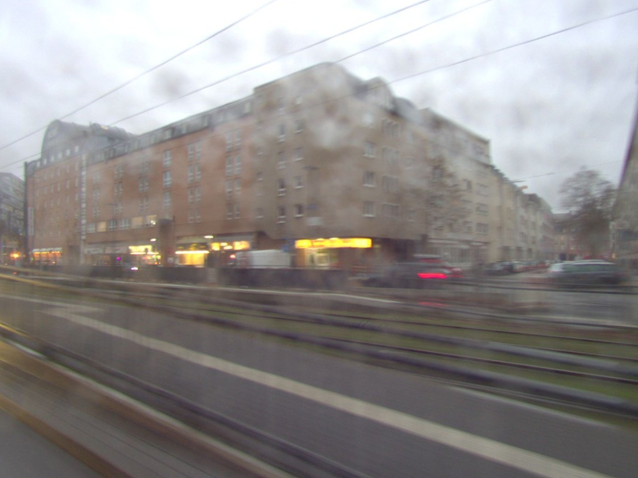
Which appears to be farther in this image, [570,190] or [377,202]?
[570,190]

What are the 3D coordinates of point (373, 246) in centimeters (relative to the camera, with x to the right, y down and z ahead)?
(547, 75, 4577)

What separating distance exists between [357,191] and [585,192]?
26994 millimetres

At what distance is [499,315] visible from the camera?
11967 millimetres

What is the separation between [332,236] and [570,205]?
28.5m

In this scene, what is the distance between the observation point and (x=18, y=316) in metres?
7.80

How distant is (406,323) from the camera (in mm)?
10987

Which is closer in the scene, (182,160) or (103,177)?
(182,160)

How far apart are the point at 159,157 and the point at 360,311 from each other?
57.0m

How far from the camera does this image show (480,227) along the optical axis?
2603 inches

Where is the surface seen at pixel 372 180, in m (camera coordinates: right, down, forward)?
(5.04, -5.33, 43.63)

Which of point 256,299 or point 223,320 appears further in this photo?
point 256,299

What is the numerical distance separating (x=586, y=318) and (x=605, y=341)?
3667 mm

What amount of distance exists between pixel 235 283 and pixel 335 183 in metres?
23.4

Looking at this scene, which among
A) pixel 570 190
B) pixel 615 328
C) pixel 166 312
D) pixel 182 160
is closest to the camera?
pixel 615 328

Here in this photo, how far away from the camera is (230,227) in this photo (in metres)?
52.8

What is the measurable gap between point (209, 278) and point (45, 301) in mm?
8415

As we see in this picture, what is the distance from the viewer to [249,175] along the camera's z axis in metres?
51.0

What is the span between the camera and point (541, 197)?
1026 inches

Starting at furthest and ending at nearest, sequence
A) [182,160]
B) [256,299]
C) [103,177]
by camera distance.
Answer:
[103,177] → [182,160] → [256,299]

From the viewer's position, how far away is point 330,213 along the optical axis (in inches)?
1666

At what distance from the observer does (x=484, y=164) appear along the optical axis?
67.7m

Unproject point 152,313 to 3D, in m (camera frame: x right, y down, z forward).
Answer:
(-4.97, 2.15, 13.59)
